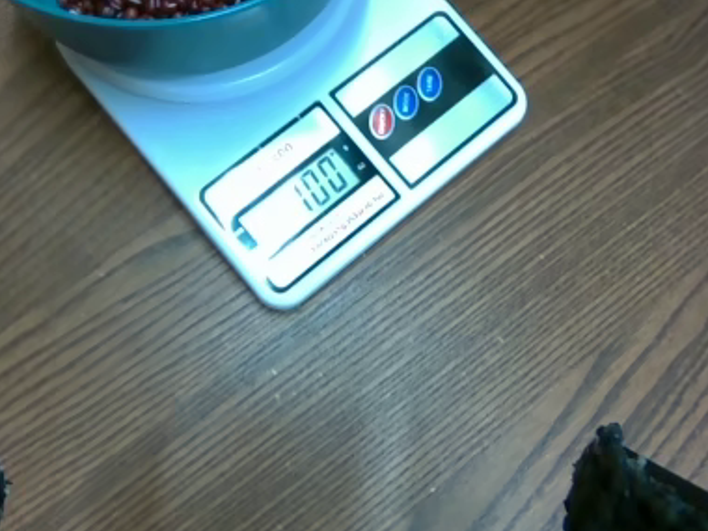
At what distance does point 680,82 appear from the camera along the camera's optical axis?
30.5 cm

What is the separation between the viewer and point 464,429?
0.258 metres

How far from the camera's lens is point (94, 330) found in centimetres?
25.3

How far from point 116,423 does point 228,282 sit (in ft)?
0.247

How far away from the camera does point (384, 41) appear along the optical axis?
27.2 cm

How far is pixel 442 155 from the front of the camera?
0.884ft

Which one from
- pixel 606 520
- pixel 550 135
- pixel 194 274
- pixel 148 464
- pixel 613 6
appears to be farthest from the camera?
pixel 613 6

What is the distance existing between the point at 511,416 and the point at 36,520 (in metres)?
0.199

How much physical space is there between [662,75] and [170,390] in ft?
0.901

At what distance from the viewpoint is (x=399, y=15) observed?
27.6 centimetres

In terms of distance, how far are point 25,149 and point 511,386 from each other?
244 mm

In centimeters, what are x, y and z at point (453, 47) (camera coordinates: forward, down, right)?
(27.7, -9.9, 4.4)

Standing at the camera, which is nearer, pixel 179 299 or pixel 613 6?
pixel 179 299

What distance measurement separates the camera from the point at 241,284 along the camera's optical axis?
10.36 inches

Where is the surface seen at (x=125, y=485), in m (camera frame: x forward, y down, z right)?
(0.240, 0.090, -0.093)

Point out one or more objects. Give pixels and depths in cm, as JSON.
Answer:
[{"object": "display", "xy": [323, 189], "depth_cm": 25.9}]

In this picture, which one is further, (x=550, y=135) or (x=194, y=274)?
(x=550, y=135)

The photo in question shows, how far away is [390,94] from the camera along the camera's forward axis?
10.59 inches
